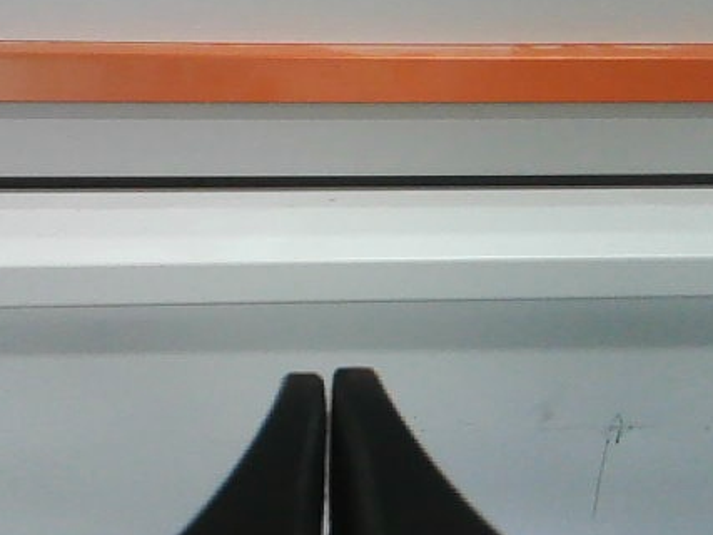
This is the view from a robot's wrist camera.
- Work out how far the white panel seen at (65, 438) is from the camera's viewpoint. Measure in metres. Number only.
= 0.371
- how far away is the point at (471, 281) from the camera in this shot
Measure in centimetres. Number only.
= 34.8
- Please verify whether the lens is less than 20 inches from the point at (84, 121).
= yep
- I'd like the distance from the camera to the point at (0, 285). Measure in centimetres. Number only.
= 32.6
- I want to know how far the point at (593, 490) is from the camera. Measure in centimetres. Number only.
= 41.7
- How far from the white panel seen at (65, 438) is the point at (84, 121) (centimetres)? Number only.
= 14.2
